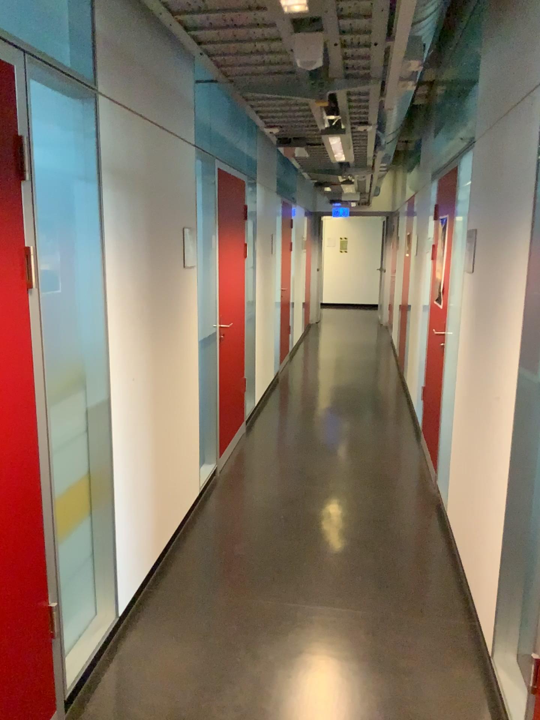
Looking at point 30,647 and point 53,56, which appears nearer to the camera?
point 30,647

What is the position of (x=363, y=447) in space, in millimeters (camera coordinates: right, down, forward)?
(752, 761, 4777)

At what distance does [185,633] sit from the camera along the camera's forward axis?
8.27ft

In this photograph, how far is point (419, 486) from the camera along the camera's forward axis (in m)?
4.06

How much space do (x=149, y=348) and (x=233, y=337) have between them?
6.81ft

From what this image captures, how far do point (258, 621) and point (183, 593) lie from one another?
42 cm

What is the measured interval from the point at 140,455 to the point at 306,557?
107 centimetres

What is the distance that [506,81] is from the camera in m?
2.25

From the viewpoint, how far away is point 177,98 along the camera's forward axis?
2908mm

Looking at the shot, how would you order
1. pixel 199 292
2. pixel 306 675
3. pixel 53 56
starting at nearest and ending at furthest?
1. pixel 53 56
2. pixel 306 675
3. pixel 199 292

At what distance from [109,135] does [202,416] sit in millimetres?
2175

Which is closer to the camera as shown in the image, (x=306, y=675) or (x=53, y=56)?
(x=53, y=56)

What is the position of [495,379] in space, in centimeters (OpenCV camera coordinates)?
(87, 11, 231)

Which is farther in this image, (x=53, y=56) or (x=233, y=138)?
(x=233, y=138)

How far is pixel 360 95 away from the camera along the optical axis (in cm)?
278

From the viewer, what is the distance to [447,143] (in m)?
3.74

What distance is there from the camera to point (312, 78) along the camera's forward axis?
2.52 meters

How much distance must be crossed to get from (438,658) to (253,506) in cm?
159

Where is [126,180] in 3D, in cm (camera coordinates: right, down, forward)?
(-58, -70, 243)

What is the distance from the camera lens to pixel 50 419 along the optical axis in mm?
2078

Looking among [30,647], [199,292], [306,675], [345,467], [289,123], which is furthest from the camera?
[345,467]

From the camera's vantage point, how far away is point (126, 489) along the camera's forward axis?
2.61m

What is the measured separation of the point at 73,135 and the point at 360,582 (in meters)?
2.35
